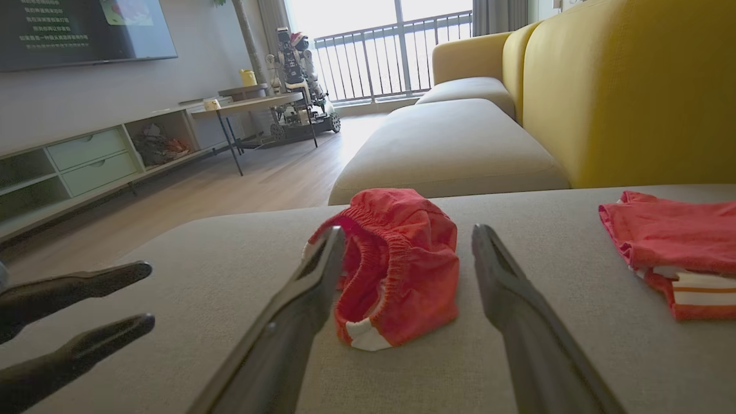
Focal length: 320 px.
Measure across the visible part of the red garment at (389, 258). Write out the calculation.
Physical size ≈ 13.7 cm
Opposite edges: (368, 190), (414, 337)
Apparent size = √((414 − 368)² + (337 − 190)²) = 154 px
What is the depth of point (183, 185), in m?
2.281
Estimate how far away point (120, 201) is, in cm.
217.0
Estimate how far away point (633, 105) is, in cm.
56.9
